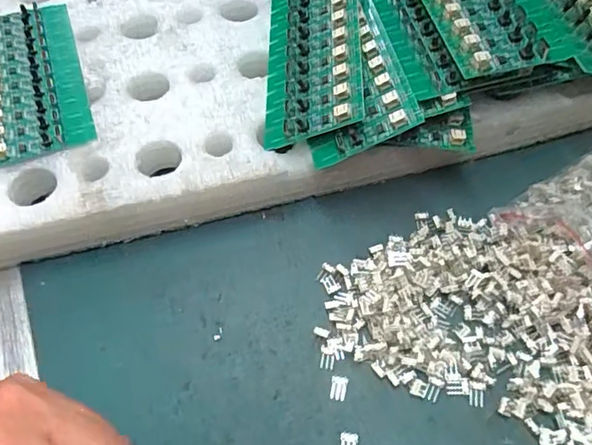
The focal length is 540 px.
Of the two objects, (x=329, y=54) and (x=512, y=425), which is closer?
(x=512, y=425)

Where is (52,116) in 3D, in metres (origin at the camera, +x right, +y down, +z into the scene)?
(-0.141, -0.062, 0.310)

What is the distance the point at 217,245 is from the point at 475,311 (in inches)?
5.67

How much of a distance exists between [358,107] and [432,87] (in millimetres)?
43

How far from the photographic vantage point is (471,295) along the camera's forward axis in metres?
0.279

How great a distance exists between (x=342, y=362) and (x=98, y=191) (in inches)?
6.18

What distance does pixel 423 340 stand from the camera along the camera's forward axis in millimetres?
269

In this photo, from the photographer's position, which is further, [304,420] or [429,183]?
[429,183]

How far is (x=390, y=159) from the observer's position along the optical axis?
0.307m

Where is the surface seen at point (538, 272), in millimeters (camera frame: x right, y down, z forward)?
(126, 26, 279)

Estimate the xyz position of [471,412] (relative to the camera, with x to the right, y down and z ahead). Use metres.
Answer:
(0.082, 0.089, 0.254)

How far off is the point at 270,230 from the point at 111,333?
101 millimetres

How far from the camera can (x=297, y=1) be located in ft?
1.116

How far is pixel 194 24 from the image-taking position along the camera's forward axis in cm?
36.7

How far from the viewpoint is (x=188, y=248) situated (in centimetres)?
30.7

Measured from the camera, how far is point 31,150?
0.998 feet

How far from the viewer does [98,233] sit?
29.8 cm

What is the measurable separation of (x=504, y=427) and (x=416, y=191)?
139 millimetres

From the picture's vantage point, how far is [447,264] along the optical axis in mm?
288

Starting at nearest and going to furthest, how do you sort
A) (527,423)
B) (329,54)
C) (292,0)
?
(527,423) < (329,54) < (292,0)

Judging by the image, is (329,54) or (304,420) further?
(329,54)

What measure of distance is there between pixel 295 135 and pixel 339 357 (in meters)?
0.121

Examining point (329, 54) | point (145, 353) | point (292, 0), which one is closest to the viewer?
point (145, 353)
